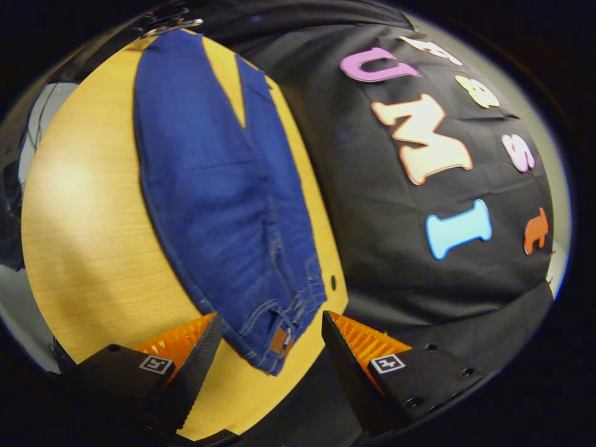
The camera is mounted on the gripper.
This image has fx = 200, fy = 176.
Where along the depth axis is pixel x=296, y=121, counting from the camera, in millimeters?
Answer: roughly 783 millimeters
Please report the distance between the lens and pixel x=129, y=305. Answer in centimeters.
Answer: roughly 11.0 centimeters
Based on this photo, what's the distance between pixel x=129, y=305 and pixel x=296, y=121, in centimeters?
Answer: roughly 91.0 centimeters
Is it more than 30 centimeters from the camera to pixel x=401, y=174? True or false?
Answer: true
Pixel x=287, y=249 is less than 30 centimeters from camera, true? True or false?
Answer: false
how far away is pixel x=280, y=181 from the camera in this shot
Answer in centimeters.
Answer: roughly 45.3 centimeters
